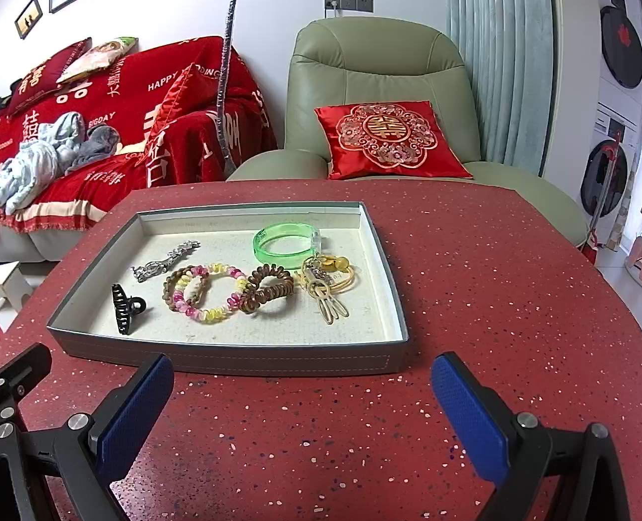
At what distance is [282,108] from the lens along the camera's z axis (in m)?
1.493

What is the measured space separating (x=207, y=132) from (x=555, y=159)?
1.235m

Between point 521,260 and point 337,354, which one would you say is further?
point 521,260

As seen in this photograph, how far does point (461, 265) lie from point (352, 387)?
0.645ft

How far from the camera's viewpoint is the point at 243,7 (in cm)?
119.0

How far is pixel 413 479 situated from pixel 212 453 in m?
0.123

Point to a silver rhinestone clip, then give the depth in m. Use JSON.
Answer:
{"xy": [166, 264], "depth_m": 0.299}

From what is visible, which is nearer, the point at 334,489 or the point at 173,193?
the point at 334,489

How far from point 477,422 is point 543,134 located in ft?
3.989

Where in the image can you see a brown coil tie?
[270,289]

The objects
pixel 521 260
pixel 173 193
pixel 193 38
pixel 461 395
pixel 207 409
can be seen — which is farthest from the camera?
pixel 193 38

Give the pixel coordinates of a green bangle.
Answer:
(286, 245)

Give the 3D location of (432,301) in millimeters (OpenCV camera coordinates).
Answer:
(103, 38, 270)

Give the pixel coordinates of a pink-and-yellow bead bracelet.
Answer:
(210, 293)

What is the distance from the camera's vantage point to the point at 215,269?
288mm

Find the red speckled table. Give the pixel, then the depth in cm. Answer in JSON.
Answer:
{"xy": [310, 436], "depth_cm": 16.8}

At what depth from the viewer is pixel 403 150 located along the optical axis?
0.806 metres

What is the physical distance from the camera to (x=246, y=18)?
1227mm

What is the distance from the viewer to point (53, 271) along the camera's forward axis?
0.300 m

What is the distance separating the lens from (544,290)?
27.9 centimetres

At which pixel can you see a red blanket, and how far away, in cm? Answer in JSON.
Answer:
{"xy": [120, 127], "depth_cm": 119.8}

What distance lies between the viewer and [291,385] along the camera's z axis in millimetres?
199

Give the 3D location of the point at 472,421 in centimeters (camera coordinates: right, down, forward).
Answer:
(4.3, 4.4, 7.0)
